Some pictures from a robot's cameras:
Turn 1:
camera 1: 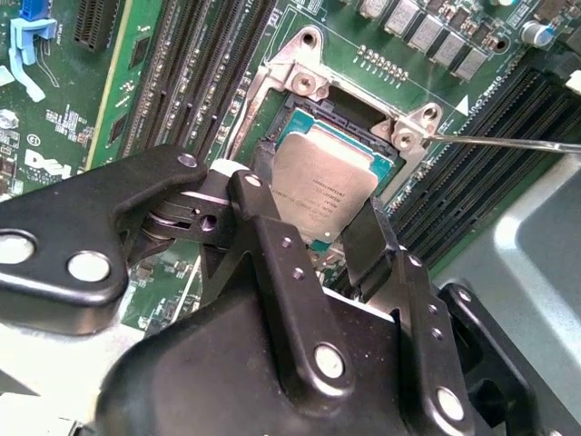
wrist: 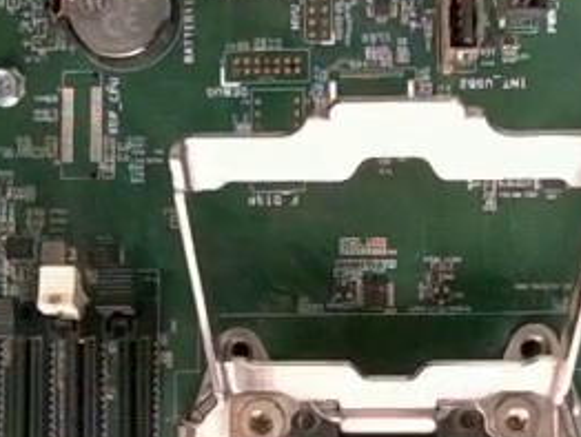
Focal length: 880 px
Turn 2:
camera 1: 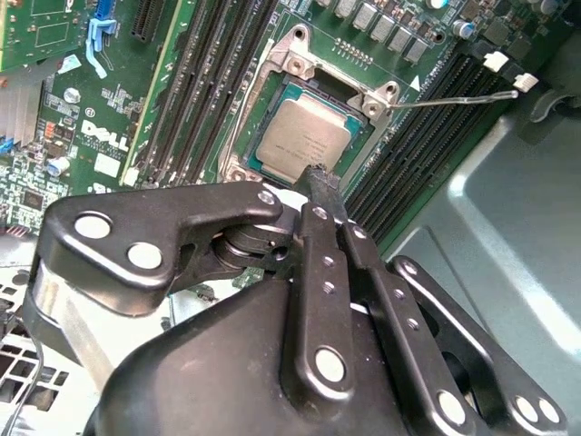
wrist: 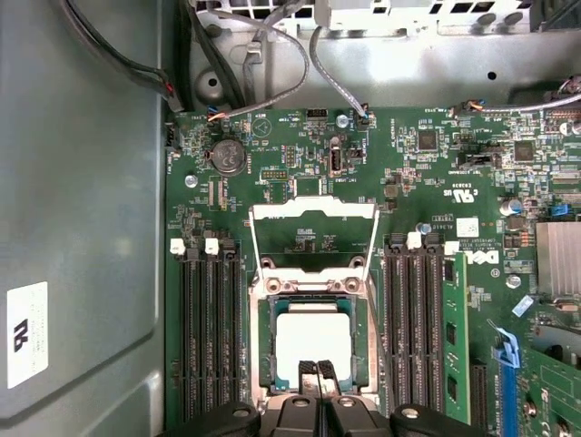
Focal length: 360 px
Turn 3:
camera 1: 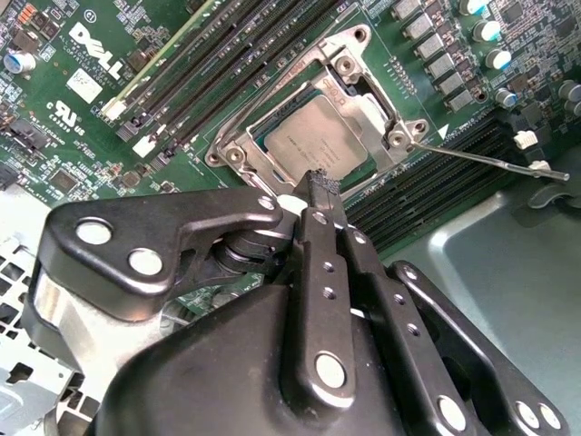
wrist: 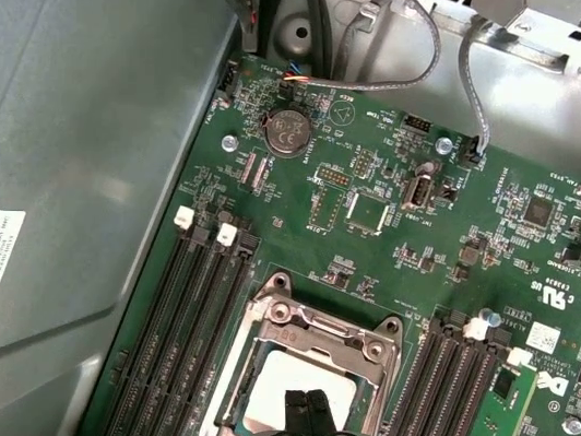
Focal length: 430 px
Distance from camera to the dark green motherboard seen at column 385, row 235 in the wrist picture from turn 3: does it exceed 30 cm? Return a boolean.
false
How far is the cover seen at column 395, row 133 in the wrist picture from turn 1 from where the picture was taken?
11.5 cm
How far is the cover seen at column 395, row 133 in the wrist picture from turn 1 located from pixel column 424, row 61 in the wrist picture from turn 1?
6.0 cm
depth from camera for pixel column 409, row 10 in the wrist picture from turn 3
22.2 cm
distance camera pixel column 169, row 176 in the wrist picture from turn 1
17.3 cm
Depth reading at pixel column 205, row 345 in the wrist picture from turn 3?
20.0 cm
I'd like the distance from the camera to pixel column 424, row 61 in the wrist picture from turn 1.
17.0 cm
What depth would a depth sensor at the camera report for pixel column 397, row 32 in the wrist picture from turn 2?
23.9 cm
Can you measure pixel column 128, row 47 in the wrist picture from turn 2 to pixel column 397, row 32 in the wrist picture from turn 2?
16.9 cm
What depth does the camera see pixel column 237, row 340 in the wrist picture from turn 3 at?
19.9 cm
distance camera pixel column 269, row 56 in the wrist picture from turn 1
17.2 cm
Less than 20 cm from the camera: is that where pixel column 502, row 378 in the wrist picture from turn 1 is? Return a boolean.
true
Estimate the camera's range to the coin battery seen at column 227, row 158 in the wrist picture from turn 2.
21.8 cm
